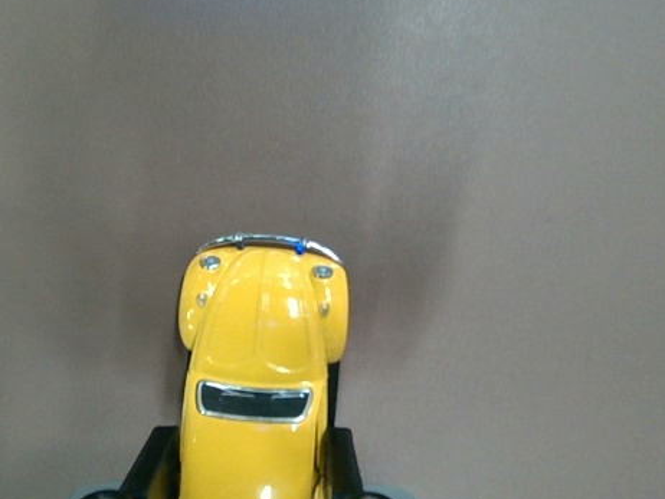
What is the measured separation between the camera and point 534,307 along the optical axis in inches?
6.93

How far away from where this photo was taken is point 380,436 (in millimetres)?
177

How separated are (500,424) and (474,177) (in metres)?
0.078

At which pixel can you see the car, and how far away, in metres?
(256, 413), 0.136 metres

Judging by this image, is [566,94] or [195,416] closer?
[195,416]

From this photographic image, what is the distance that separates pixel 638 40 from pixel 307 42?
98 mm

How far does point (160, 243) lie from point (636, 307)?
0.486 ft

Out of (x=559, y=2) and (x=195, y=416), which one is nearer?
(x=195, y=416)

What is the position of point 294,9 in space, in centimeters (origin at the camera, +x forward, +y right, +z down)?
(16.3, -1.1, -7.0)

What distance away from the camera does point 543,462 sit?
18.1 cm

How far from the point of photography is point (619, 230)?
0.576 feet

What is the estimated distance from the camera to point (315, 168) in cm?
16.8

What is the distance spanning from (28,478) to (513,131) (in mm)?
186

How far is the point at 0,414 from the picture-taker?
0.168m

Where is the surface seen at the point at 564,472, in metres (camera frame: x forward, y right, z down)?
(0.182, 0.074, 0.071)

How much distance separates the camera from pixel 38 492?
6.72 inches

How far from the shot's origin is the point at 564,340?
0.178 meters

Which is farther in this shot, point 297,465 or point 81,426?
point 81,426
